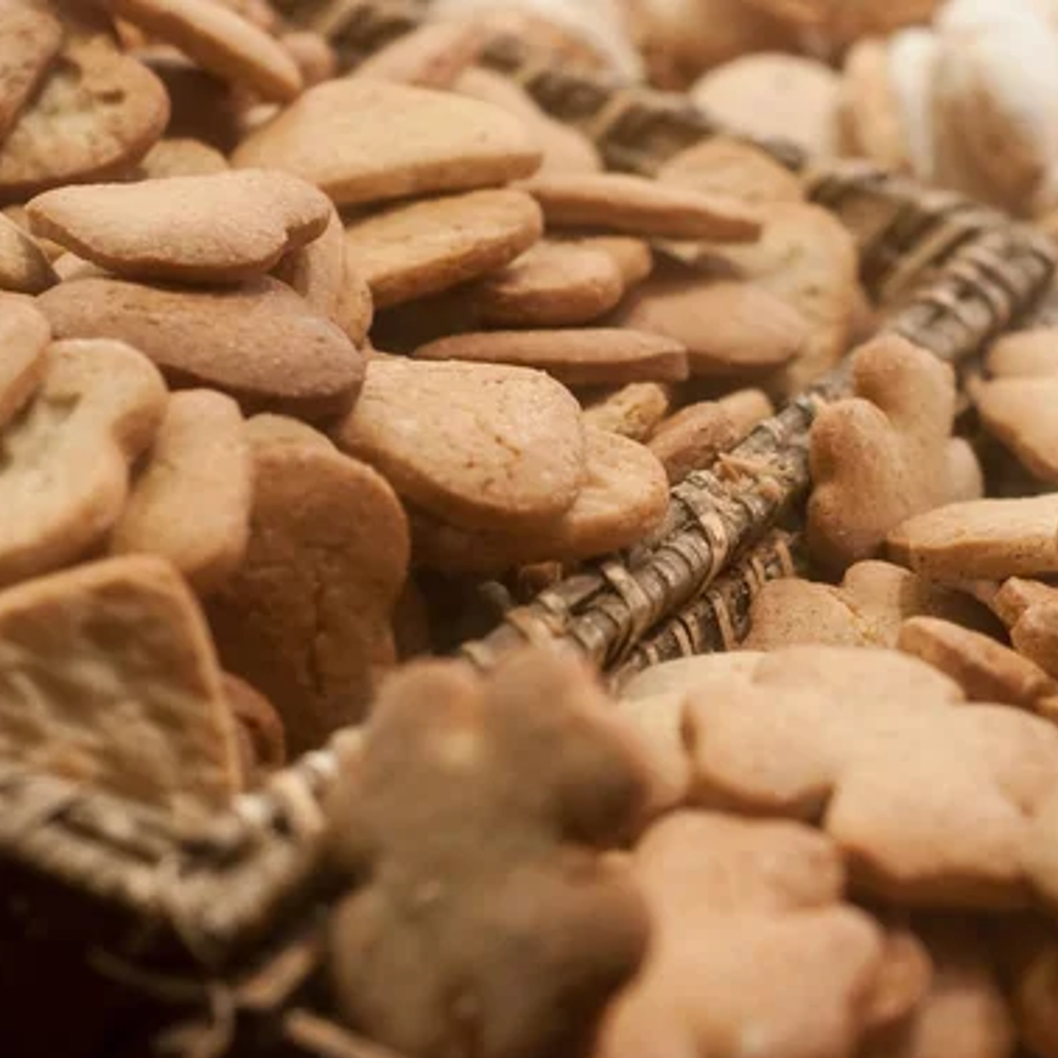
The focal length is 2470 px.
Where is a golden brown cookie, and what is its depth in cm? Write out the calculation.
Pixel: (312, 583)
Endpoints: (312, 429), (312, 748)
Apparent span = 748 - 429 = 319 px
Actual span ≈ 4.7 cm
Depth = focal length * actual span / apparent span = 2470 * 4.7 / 319 = 36.4 cm
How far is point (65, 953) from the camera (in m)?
0.32
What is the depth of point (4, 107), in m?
0.43
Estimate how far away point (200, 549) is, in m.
0.34
